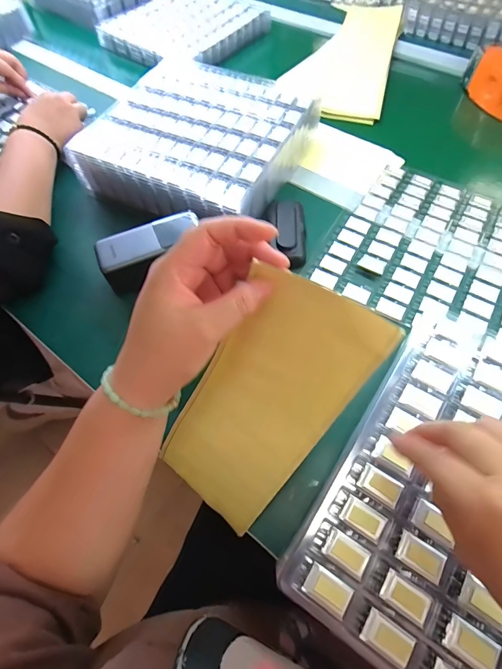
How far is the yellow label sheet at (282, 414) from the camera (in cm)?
28.6
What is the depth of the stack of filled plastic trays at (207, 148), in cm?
51.7
